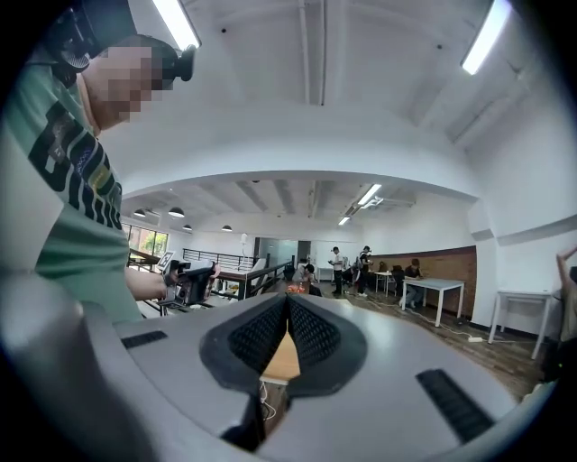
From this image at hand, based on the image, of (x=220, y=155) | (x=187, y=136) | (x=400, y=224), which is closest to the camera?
(x=220, y=155)

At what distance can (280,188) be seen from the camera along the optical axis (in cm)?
473.9

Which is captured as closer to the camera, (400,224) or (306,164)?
(306,164)

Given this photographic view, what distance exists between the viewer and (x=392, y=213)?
4031 mm

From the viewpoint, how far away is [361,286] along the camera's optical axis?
13.216 ft

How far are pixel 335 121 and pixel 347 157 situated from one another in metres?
0.660

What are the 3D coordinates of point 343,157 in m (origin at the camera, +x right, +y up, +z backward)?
(0.616, 0.795, -1.370)

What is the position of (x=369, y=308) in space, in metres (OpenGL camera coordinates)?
(2.004, -1.994, -2.838)

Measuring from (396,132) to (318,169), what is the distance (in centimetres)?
138.3

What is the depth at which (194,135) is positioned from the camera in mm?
1879

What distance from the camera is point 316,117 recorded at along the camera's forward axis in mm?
1557

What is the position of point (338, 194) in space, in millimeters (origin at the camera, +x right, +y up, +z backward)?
(1717, 1175, -4498)

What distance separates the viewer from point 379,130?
1.406 meters

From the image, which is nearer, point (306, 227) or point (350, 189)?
point (350, 189)

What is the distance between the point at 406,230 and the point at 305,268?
3243 millimetres

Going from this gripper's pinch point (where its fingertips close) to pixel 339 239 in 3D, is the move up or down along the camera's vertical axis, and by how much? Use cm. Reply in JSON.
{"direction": "down", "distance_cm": 40.3}

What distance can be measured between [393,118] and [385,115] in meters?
0.137

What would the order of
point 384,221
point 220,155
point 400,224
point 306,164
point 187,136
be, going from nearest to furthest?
point 306,164, point 220,155, point 187,136, point 400,224, point 384,221

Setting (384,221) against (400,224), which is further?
(384,221)

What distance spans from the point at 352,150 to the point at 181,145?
110.54 inches

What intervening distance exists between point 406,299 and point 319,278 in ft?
11.061

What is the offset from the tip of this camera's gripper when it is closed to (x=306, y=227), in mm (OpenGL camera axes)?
(718, 76, -5508)

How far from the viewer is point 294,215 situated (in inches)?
228.10

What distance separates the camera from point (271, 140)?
1.562 metres

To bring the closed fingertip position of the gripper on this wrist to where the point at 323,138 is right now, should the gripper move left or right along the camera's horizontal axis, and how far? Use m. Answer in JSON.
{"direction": "right", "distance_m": 0.425}

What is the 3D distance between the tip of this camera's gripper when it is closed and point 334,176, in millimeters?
1557

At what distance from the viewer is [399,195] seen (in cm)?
328.2
